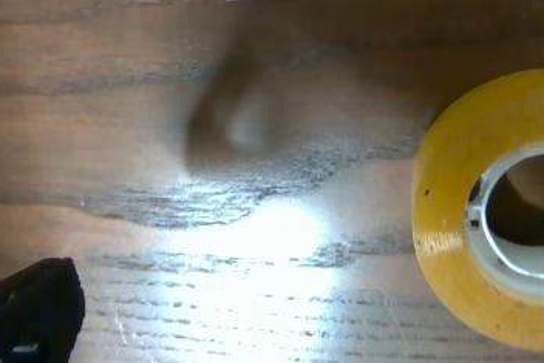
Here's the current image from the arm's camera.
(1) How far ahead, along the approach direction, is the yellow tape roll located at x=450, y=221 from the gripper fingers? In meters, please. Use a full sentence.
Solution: Along the gripper's pointing direction, the yellow tape roll located at x=450, y=221 lies ahead of the fingertips by 0.009 meters.
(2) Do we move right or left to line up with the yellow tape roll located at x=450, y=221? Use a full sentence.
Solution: In this image, the yellow tape roll located at x=450, y=221 sits on the gripper's right.
